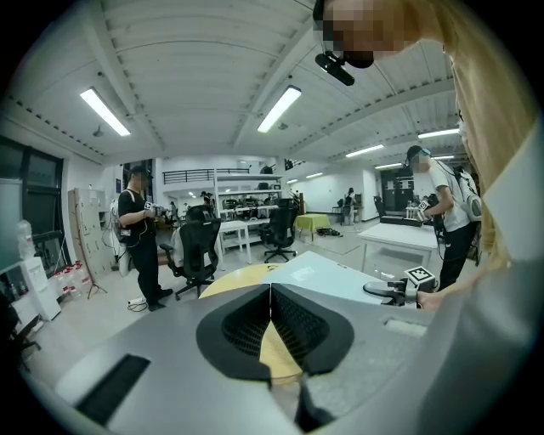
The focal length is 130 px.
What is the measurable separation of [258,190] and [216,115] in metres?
1.97

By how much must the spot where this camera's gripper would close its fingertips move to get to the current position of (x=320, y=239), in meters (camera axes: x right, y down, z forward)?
(1.377, 0.545, 3.385)

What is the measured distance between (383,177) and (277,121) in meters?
5.68

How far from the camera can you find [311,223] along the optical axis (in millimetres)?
3327

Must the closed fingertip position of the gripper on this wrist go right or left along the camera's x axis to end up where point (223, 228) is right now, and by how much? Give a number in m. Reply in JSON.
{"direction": "left", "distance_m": 0.817}

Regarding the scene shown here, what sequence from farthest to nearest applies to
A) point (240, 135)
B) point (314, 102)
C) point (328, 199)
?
point (328, 199)
point (240, 135)
point (314, 102)

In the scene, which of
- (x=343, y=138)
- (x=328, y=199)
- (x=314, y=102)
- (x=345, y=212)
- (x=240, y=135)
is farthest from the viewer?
(x=328, y=199)

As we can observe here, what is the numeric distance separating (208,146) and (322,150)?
3.78m

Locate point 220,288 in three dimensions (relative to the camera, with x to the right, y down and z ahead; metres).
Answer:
(-0.243, 0.338, 0.547)

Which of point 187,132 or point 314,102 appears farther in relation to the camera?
point 187,132

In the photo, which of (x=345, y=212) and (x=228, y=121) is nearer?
(x=228, y=121)

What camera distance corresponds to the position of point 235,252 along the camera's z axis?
2.96 metres

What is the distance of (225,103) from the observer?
1.74m

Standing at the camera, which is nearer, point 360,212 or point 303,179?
point 360,212

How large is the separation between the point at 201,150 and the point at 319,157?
13.876 feet

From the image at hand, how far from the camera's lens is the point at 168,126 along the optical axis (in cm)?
189.1

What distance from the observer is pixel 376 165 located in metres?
4.64

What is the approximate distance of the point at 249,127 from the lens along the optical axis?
259.9cm

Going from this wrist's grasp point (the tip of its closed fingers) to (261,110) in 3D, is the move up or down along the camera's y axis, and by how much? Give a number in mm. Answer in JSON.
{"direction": "up", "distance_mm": 2136}

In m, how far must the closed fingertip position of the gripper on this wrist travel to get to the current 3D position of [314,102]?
2.94

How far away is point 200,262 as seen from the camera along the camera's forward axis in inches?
49.70

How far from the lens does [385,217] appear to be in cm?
120.5

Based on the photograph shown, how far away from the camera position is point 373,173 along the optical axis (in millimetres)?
4846

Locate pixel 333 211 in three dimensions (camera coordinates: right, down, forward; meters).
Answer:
(2.953, -0.337, 5.727)

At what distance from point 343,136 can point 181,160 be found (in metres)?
7.00

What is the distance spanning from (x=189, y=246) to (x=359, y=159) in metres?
6.39

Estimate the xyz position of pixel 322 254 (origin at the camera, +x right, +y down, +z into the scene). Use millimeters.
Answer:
(1069, 759, 2519)
